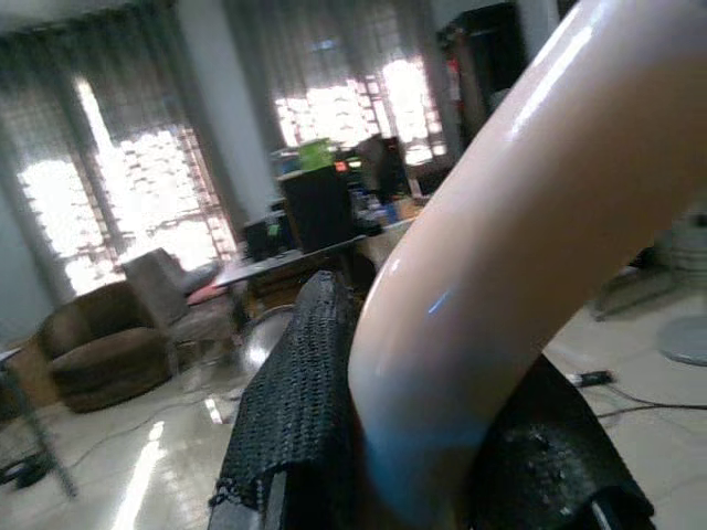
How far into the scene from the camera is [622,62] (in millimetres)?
65

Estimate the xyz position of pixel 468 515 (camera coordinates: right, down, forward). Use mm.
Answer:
(17, 36, 64)

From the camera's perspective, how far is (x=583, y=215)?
0.070 meters

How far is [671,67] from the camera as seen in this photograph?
0.208 ft

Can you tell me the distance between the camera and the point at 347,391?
0.062 metres

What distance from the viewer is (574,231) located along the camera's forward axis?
0.231 ft

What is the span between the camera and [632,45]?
6.5 cm

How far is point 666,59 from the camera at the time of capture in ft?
0.208

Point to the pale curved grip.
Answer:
(486, 266)

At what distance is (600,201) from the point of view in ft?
0.227

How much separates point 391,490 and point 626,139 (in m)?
0.061

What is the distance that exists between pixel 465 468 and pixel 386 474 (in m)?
0.011

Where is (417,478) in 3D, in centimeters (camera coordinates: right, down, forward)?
(0.9, 2.9, 6.0)
